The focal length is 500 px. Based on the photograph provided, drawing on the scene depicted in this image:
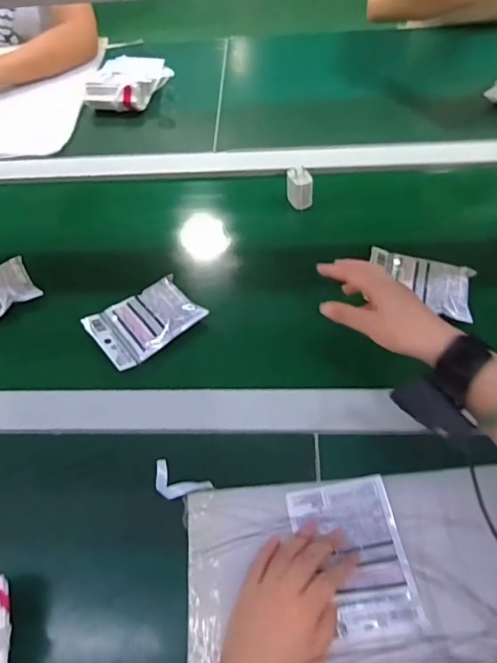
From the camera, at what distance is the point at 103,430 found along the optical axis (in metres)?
0.574

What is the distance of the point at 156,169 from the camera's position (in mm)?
818

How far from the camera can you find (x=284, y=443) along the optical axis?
54.6 centimetres

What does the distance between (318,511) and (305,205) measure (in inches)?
18.03

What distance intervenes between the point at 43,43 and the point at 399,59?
0.740m

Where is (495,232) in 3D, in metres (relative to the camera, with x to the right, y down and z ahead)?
(0.515, -0.205, 1.036)

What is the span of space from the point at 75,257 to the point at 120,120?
0.476 meters

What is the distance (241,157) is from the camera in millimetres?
789

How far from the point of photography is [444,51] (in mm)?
1028

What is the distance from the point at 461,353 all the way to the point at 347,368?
20.5 centimetres

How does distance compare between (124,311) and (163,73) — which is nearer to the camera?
(124,311)

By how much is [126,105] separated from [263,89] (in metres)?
0.301

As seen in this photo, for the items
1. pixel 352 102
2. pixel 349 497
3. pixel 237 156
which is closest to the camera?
pixel 349 497

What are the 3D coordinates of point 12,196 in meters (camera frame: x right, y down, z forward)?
(-0.529, -0.303, 1.113)

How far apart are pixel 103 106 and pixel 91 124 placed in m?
0.038

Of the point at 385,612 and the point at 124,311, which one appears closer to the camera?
the point at 385,612

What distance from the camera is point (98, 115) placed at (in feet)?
2.975

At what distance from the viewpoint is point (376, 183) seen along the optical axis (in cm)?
120.9

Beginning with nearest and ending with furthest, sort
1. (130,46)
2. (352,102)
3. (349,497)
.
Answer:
1. (349,497)
2. (352,102)
3. (130,46)

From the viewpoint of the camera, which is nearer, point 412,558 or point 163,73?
point 412,558

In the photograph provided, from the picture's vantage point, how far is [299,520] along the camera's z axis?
19.08 inches

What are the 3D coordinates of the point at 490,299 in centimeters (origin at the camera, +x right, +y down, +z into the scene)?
(52.9, -7.0, 108.8)

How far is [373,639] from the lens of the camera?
42.4 cm
